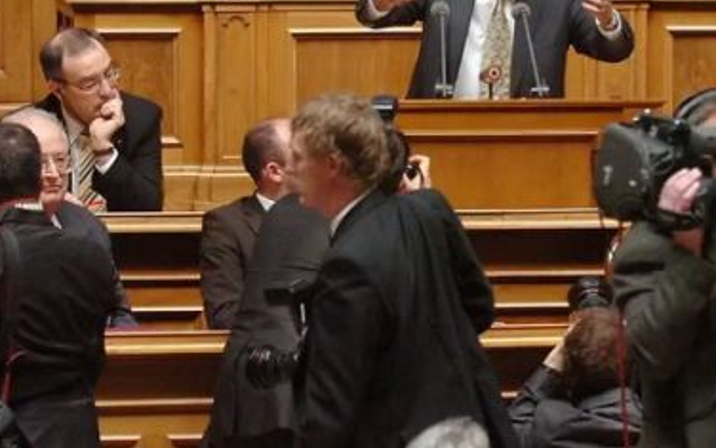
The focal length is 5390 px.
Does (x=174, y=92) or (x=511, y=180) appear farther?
(x=174, y=92)

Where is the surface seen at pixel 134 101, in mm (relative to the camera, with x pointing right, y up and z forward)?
(-697, 380, 16823)

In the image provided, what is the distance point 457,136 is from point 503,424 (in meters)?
4.59

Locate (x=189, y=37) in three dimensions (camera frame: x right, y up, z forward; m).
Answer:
(-0.63, 0.70, 20.21)

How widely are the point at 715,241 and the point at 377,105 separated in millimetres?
2630

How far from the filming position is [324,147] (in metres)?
10.5

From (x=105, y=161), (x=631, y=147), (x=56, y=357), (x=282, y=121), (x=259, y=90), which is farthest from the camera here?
(x=259, y=90)

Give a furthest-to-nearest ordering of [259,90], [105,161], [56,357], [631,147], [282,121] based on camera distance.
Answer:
1. [259,90]
2. [105,161]
3. [282,121]
4. [56,357]
5. [631,147]

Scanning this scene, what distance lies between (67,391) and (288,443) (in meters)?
0.70

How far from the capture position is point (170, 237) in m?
15.5

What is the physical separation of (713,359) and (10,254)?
2.04m

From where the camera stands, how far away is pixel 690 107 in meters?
9.61

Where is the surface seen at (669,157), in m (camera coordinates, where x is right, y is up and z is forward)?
(0.54, 0.12, 9.36)

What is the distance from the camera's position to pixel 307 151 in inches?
415

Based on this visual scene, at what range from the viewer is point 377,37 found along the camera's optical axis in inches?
785

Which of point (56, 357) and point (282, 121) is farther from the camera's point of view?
point (282, 121)

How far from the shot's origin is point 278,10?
65.6 feet

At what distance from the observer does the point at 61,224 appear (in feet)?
41.7

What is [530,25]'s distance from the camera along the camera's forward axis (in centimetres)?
1672

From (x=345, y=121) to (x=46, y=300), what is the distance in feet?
2.74

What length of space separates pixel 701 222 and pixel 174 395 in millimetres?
3269

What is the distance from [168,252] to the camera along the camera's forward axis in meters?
15.6
